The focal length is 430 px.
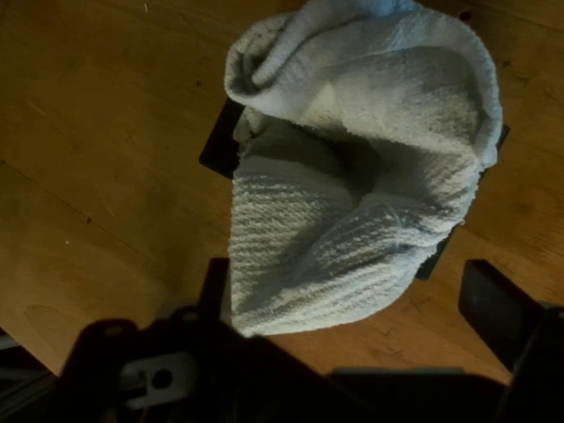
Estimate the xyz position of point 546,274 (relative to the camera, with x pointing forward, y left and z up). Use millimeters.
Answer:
(304, -182, -43)

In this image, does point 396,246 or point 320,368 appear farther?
point 320,368

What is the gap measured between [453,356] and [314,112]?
0.22 metres

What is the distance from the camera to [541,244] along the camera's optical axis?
30.5cm

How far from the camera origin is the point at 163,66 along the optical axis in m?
0.41

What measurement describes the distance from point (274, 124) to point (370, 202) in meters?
0.09

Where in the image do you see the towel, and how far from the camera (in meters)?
(294, 229), 0.206 meters

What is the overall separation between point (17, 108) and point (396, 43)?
0.44m

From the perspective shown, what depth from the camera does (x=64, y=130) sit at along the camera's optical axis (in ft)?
1.43

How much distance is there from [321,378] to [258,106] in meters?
0.15

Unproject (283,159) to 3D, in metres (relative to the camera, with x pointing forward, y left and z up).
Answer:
(0.237, -0.001, 0.029)

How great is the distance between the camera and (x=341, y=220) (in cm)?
19.3

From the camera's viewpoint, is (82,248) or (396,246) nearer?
(396,246)

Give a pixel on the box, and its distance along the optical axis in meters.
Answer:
(220, 141), 0.249 meters

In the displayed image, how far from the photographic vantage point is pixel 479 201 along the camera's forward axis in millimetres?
319

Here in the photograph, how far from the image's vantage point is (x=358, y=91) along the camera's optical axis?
0.19 meters

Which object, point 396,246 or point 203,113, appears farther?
point 203,113

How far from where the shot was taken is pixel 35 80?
45.2 cm

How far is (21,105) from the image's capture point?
1.492 feet
